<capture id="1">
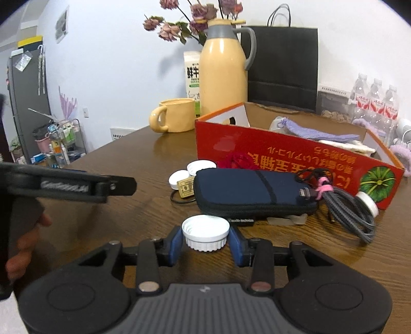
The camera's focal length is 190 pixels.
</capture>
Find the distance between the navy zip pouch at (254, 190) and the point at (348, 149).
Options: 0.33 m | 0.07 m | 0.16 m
0.16 m
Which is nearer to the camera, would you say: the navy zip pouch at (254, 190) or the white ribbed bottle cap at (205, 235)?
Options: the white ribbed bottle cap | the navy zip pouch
the white ribbed bottle cap
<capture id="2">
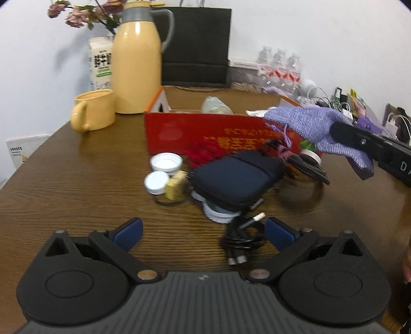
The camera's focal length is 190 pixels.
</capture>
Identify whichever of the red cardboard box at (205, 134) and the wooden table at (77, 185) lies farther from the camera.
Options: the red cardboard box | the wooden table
the red cardboard box
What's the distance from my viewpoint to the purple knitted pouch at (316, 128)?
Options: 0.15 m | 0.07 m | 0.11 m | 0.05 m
0.15 m
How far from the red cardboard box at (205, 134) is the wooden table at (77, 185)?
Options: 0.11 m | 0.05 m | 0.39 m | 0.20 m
0.20 m
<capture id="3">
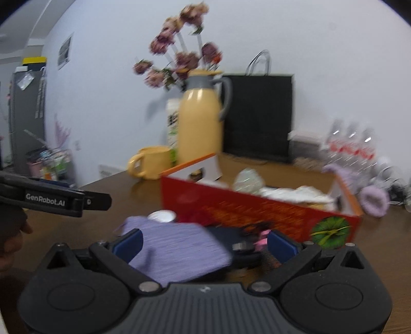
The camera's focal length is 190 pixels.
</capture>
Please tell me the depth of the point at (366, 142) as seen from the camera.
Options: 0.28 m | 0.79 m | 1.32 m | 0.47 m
0.47 m
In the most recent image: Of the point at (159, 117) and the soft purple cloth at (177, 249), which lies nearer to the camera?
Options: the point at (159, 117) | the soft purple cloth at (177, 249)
the soft purple cloth at (177, 249)
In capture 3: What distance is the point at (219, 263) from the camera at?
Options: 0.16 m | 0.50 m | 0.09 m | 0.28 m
0.16 m
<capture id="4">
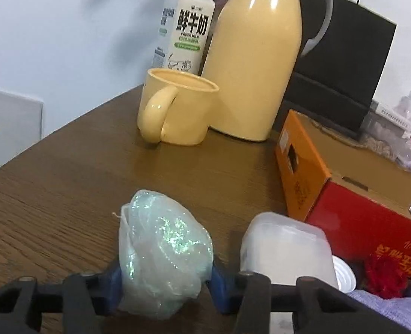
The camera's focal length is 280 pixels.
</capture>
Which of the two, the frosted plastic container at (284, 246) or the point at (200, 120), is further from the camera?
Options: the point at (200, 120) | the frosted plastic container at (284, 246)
the point at (200, 120)
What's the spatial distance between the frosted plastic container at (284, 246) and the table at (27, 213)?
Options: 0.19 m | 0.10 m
0.19 m
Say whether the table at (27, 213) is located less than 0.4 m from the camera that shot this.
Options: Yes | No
Yes
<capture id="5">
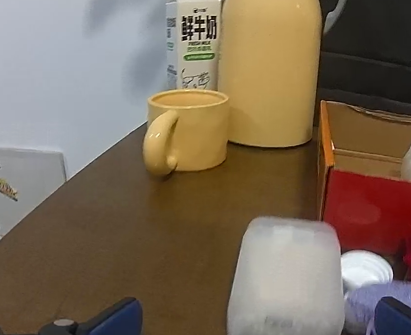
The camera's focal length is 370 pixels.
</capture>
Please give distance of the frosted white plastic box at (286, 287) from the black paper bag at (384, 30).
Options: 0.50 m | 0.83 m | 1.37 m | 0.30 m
0.50 m
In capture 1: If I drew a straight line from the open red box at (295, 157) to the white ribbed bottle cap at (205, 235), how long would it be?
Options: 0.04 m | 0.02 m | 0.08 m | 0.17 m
0.17 m
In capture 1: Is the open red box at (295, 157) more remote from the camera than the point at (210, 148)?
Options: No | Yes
No
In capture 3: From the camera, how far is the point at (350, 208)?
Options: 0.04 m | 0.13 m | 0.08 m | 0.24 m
0.24 m
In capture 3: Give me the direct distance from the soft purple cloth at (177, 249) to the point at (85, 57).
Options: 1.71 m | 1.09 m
1.71 m
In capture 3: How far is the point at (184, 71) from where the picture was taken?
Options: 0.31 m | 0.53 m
0.53 m
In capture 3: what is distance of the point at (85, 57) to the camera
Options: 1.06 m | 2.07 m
1.06 m
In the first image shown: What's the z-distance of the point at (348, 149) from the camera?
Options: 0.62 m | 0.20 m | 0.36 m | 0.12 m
0.20 m
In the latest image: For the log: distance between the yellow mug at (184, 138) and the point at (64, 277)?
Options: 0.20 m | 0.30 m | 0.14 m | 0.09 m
0.20 m
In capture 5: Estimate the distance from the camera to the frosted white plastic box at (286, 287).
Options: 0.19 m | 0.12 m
0.19 m
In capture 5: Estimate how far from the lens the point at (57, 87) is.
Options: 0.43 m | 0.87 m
0.87 m
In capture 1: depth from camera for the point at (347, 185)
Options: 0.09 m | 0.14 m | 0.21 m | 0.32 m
0.21 m
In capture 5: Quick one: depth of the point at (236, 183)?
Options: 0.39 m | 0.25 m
0.39 m
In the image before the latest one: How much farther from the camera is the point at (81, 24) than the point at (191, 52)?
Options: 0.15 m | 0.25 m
0.15 m
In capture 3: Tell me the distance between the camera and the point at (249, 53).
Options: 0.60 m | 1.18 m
0.60 m
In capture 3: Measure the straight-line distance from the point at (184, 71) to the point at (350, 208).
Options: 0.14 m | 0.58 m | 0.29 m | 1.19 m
0.58 m
